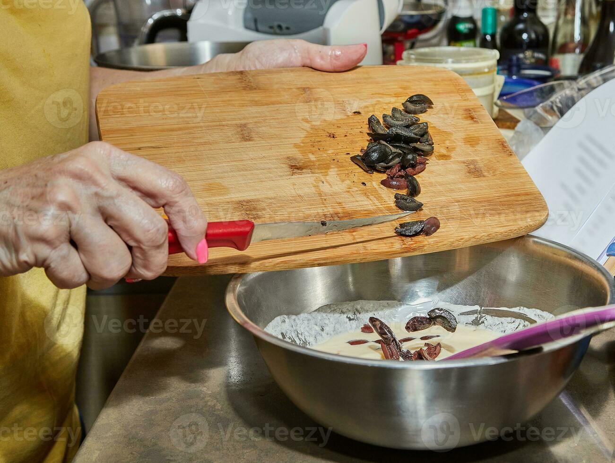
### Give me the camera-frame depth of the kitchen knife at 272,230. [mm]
664

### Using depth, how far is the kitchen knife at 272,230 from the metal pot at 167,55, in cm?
55.1

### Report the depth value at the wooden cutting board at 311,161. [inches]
30.1

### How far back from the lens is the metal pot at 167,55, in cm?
115.1

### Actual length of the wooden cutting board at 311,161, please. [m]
0.363

